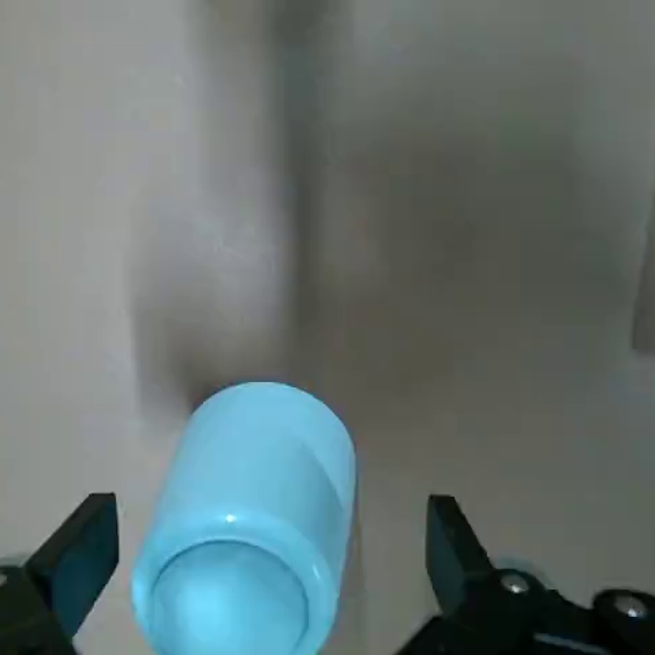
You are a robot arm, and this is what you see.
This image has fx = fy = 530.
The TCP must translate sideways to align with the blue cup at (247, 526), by 0.2 in to the left.
